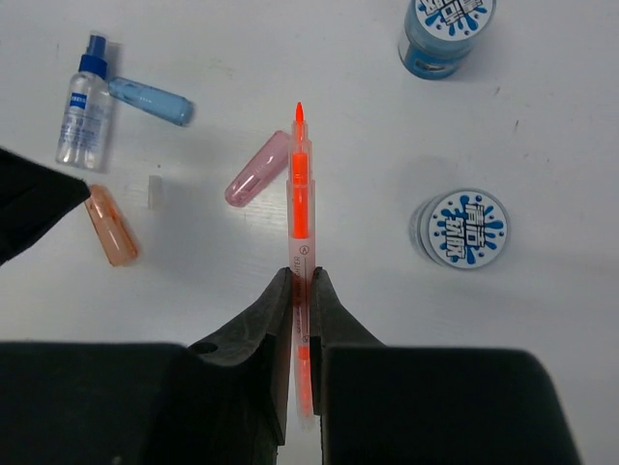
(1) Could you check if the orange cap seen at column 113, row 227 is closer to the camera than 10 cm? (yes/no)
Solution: no
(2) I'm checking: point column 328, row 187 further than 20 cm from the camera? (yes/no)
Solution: yes
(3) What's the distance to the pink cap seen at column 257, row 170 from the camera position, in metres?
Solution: 0.353
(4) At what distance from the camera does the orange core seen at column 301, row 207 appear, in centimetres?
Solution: 13.0
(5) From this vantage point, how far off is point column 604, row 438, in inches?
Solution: 13.4
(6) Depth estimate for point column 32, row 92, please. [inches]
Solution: 15.1
